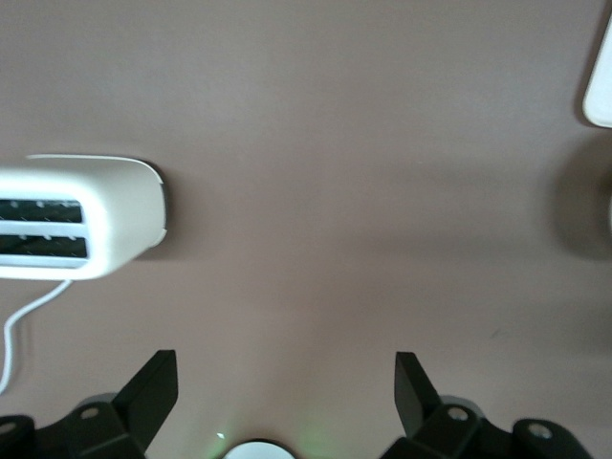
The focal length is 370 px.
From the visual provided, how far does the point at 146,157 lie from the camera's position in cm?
54.8

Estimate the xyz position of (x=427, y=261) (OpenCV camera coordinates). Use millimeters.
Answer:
(186, 44, 580)

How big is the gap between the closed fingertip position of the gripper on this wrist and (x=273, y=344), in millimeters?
484

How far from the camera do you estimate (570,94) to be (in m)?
0.507

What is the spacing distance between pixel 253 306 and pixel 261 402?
0.623 ft

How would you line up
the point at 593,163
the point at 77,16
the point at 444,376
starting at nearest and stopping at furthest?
1. the point at 77,16
2. the point at 593,163
3. the point at 444,376

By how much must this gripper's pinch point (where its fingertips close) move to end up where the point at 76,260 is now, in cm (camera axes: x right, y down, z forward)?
(-26.2, -3.1, 26.6)

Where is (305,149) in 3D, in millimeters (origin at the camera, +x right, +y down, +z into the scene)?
(-5, -122, 538)

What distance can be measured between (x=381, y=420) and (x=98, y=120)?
26.67 inches

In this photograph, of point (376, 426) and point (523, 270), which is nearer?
point (523, 270)

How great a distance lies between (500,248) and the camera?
1.874ft

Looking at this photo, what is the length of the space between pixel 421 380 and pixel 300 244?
1.503ft

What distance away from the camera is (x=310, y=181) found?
0.550 m

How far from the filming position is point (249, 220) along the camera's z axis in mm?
570

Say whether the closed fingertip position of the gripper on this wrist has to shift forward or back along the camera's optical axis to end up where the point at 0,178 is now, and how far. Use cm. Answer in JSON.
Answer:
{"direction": "forward", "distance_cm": 23.7}

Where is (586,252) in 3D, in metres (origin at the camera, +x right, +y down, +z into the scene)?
(0.431, 0.030, 0.569)

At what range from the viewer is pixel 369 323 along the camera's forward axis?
2.011 feet

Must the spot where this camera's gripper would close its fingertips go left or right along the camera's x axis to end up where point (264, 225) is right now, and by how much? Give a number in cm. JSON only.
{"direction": "left", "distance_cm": 5.8}

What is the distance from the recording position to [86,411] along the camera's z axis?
10.5 centimetres

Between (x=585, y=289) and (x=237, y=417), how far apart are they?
2.063 ft

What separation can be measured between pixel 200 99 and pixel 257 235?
213 millimetres

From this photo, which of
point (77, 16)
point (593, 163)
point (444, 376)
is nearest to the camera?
point (77, 16)

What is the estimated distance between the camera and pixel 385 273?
58.7 cm

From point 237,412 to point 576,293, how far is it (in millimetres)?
609

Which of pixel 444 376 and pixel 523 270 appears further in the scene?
pixel 444 376

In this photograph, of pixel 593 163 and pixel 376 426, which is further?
pixel 376 426

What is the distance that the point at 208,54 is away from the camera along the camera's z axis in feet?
1.661
